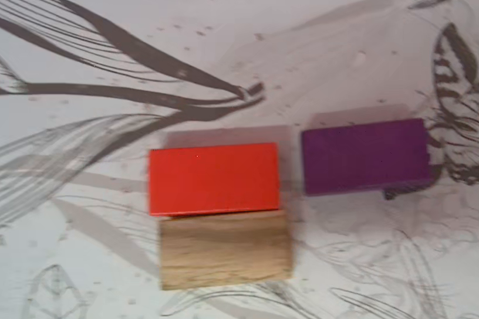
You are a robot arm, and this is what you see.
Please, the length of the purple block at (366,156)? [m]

0.058

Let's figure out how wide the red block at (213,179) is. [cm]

2.9

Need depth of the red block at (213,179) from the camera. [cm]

18.4

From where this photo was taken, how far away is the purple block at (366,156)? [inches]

7.3

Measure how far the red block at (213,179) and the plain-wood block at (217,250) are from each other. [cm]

3.0

